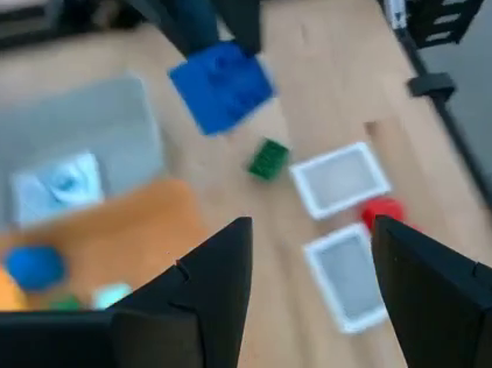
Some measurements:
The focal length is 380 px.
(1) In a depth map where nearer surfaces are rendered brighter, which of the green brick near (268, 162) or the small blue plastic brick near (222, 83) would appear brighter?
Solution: the small blue plastic brick
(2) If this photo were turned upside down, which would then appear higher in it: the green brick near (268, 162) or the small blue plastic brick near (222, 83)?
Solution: the green brick
